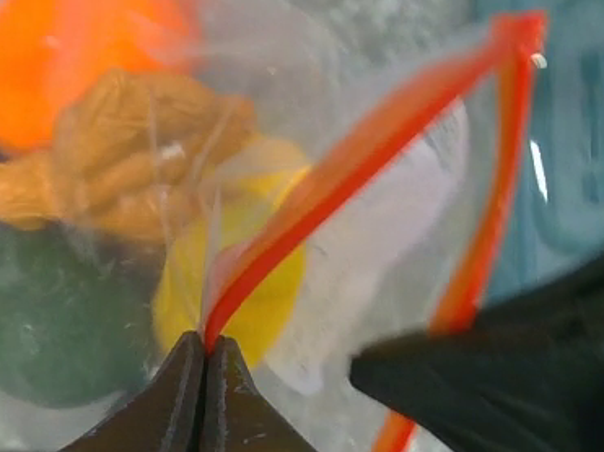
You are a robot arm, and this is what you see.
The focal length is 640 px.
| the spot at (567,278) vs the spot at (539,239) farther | spot at (539,239) |
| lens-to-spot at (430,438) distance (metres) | 0.466 |
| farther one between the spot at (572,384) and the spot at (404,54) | spot at (404,54) |
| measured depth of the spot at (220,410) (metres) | 0.094 |
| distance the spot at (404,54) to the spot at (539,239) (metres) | 0.170 |
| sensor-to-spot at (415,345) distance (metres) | 0.199 |
